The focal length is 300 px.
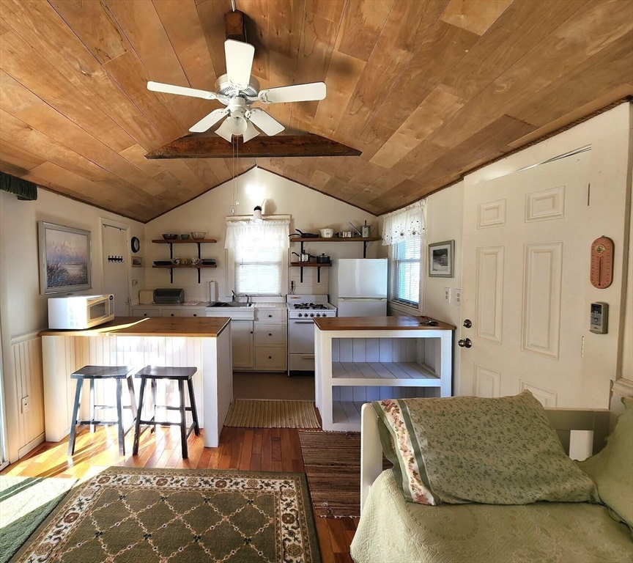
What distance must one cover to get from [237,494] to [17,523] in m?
1.18

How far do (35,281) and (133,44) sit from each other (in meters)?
2.00

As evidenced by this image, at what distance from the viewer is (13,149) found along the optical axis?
1.96m

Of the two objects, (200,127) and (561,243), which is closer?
(561,243)

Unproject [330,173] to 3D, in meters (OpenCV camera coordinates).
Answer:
(0.17, -1.26, 3.55)

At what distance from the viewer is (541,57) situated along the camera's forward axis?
1.24 m

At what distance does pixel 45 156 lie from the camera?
216cm

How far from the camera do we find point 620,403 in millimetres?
1296

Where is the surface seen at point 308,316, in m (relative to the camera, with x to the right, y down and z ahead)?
(-0.10, 0.45, 3.96)

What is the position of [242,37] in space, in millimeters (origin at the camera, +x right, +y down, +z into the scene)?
(-417, -1379, 1716)

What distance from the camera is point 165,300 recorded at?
4262mm

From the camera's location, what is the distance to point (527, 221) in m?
1.68

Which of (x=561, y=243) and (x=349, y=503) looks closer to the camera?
(x=561, y=243)

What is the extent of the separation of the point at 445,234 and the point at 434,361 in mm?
1138

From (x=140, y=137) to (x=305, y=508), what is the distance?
287cm

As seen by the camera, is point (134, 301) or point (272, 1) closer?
point (272, 1)

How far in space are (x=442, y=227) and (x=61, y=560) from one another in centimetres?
324

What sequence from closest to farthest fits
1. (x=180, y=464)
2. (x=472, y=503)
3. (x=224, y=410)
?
(x=472, y=503) → (x=180, y=464) → (x=224, y=410)

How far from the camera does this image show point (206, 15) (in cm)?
161

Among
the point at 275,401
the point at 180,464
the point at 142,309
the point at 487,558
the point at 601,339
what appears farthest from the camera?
the point at 142,309

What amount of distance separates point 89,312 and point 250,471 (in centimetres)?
184

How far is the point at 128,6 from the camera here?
139cm

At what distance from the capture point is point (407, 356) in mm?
3090
